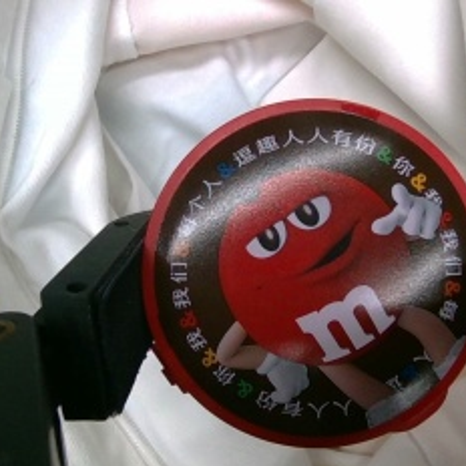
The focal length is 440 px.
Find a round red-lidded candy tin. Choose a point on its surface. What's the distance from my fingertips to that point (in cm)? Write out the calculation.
Where the fingertips would meet: at (316, 270), depth ≈ 11.4 cm
Round red-lidded candy tin: at (316, 250), depth ≈ 8.2 cm
Forward = object depth − fingertip depth = 8.2 − 11.4 = -3.2 cm
Right of the fingertips ≈ -0.3 cm
Down from the fingertips ≈ -0.6 cm
Straight-line distance = √(forward² + right² + down²) = √((-3.2)² + (-0.3)² + (-0.6)²) = 3.3 cm
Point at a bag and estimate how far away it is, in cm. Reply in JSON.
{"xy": [73, 93], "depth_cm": 18.3}
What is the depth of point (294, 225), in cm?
8.2
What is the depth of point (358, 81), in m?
0.221
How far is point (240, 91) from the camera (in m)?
0.227
